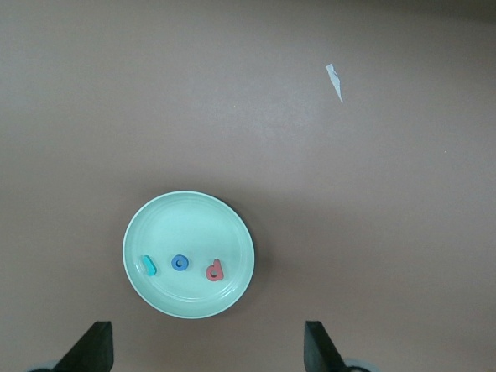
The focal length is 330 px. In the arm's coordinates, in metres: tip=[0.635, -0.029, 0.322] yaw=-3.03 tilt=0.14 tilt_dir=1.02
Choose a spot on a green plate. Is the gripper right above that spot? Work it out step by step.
Green plate: pixel (186, 217)
Spot straight below the gripper: (242, 202)
Offset right in the image ≈ -0.085 m
Offset up in the image ≈ -0.022 m
Image right, in the arm's axes = (cos(yaw), sin(yaw)) = (cos(-3.03), sin(-3.03)) = (-0.994, -0.111)
Image up, in the arm's axes = (-sin(yaw), cos(yaw)) = (0.111, -0.994)
Move = offset right × image right + offset up × image up = -0.085 × (-0.994, -0.111) + (-0.022) × (0.111, -0.994) = (0.082, 0.031) m
Target = tip + move = (0.635, -0.029) + (0.082, 0.031) = (0.717, 0.002) m
Length of the move = √(0.082² + 0.031²) = 0.088 m
Lined up (within 0.02 m)? 0.088 ≥ 0.02, so no
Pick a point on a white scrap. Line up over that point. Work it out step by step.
White scrap: pixel (336, 81)
Spot straight below the gripper: (242, 202)
Offset right in the image ≈ 0.132 m
Offset up in the image ≈ 0.168 m
Image right, in the arm's axes = (cos(yaw), sin(yaw)) = (cos(-3.03), sin(-3.03)) = (-0.994, -0.111)
Image up, in the arm's axes = (-sin(yaw), cos(yaw)) = (0.111, -0.994)
Move = offset right × image right + offset up × image up = 0.132 × (-0.994, -0.111) + 0.168 × (0.111, -0.994) = (-0.113, -0.182) m
Target = tip + move = (0.635, -0.029) + (-0.113, -0.182) = (0.522, -0.211) m
Length of the move = √((-0.113)² + (-0.182)²) = 0.214 m
Lined up already (within 0.02 m)? 0.214 ≥ 0.02, so no
